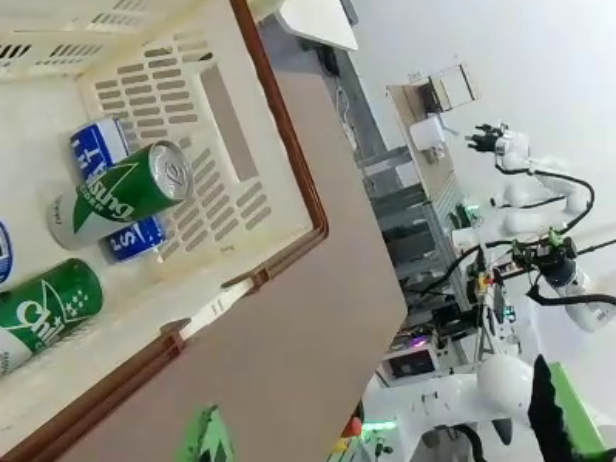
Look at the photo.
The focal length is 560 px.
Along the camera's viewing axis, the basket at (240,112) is 50 cm out.
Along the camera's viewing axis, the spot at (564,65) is 384 cm out.
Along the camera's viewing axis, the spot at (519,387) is 98 cm out.
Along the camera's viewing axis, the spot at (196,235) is 54 cm out.
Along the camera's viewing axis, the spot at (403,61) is 431 cm out.
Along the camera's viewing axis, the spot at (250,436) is 63 cm out.
